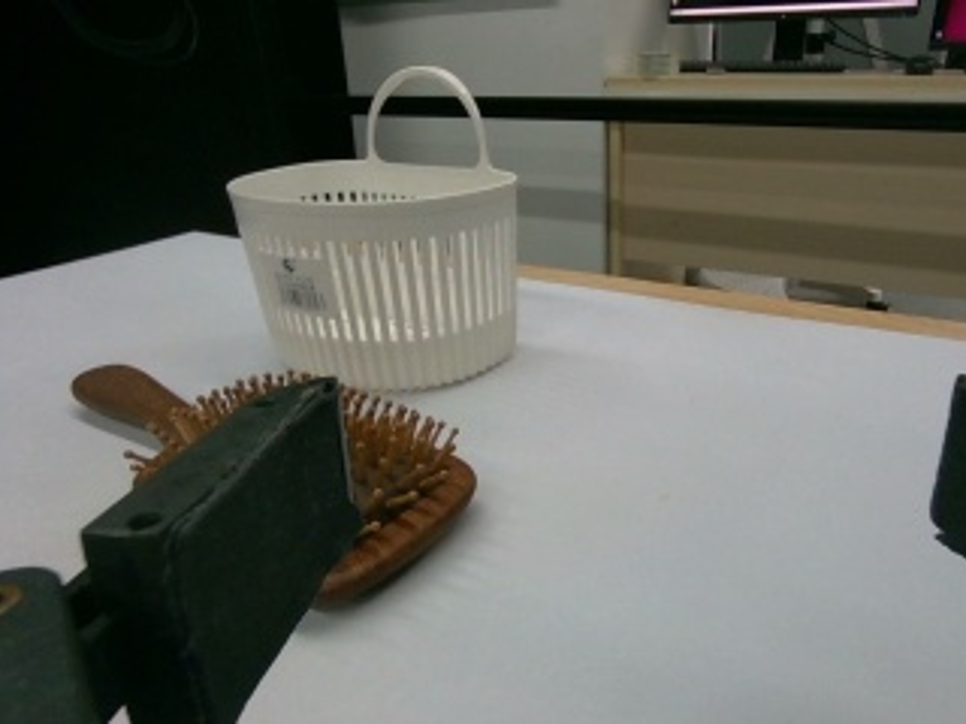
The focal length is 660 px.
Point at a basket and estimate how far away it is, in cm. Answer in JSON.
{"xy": [378, 239], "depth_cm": 30.1}
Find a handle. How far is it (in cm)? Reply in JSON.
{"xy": [116, 390], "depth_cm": 31.2}
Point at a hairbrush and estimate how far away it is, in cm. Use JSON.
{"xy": [409, 475], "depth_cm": 23.3}
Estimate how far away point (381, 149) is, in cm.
176.8
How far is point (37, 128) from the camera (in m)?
1.243
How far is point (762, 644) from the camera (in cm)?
19.3
